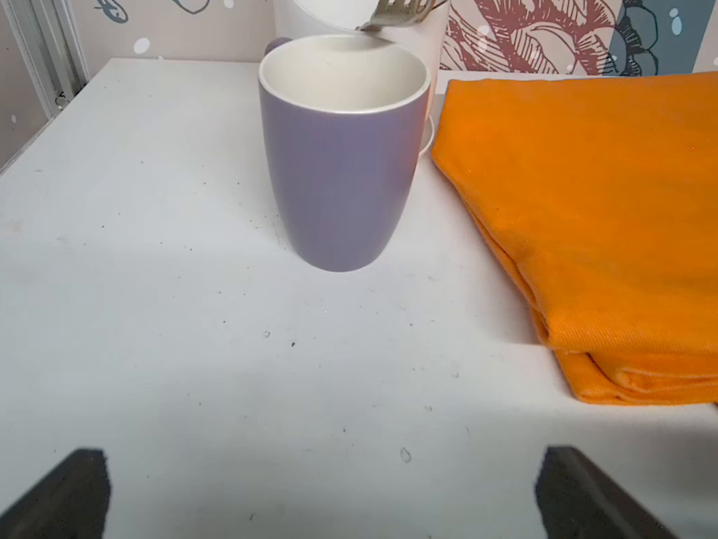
* **the purple cup width estimate:** 7 centimetres.
* **straight-line distance the purple cup at 344,88 to the fork at 399,11:** 6 centimetres.
